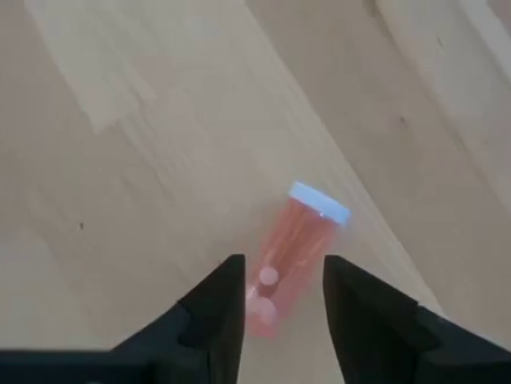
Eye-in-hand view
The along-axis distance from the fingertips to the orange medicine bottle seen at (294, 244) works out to 55 millimeters.
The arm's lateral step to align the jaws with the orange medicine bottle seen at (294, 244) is 9 millimeters right.
